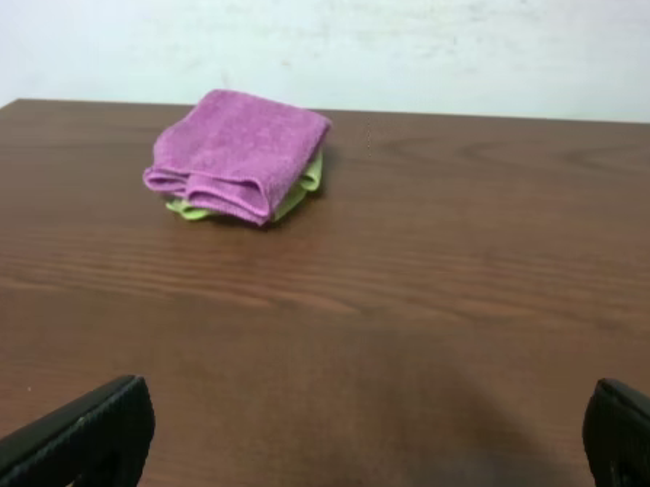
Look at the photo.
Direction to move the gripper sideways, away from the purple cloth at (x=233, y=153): right.
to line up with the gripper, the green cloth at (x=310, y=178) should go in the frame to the right.
